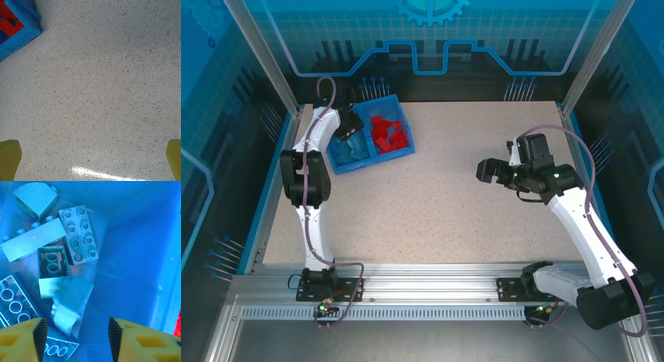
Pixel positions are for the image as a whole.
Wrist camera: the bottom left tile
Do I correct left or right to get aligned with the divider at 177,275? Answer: To bring the tool in line with the divider at 177,275, nudge it right.
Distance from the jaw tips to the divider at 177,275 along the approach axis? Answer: In the gripper's forward direction, the gap from the tips to the divider at 177,275 measures 0.013 m.
